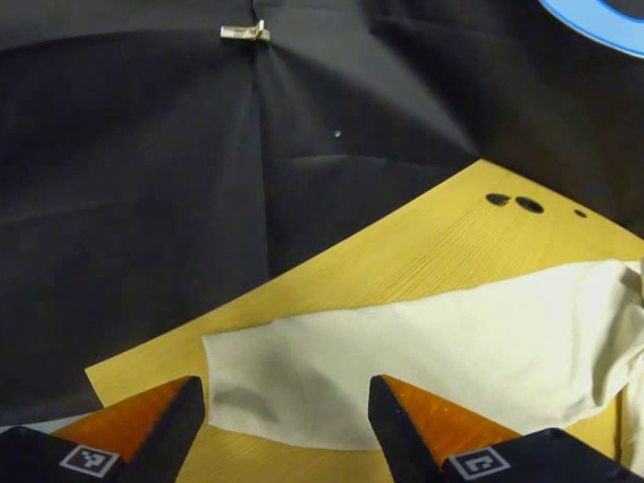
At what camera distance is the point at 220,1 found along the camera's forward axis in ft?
1.418

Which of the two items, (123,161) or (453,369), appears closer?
(453,369)

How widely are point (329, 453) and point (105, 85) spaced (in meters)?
0.585

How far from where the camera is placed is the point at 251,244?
0.727 meters

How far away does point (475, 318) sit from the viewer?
28.4 cm

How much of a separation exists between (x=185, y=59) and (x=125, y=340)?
64.1 centimetres

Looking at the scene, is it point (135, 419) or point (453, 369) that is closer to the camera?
point (135, 419)

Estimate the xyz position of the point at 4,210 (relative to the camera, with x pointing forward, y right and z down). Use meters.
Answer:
(0.358, -0.498, -0.052)

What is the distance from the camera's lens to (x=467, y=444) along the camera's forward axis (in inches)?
3.33

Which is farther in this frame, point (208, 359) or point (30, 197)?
point (30, 197)

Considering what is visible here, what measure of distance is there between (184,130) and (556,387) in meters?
0.646

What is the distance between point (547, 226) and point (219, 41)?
65.0 centimetres

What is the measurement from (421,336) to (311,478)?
0.507 ft

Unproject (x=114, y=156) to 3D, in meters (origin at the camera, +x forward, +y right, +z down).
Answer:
(0.461, -0.335, -0.157)

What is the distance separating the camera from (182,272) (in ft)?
2.105

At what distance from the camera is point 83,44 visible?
0.322 metres

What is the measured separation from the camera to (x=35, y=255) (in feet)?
1.391

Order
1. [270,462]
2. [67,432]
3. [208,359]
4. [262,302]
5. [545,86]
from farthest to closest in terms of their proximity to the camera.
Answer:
[545,86], [262,302], [208,359], [270,462], [67,432]

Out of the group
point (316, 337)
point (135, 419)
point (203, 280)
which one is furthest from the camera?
point (203, 280)

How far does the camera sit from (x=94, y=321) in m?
0.544

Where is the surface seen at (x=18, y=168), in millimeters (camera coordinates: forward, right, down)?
(351, -460, -126)

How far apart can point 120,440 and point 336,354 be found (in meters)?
0.181

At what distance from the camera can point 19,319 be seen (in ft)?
1.407
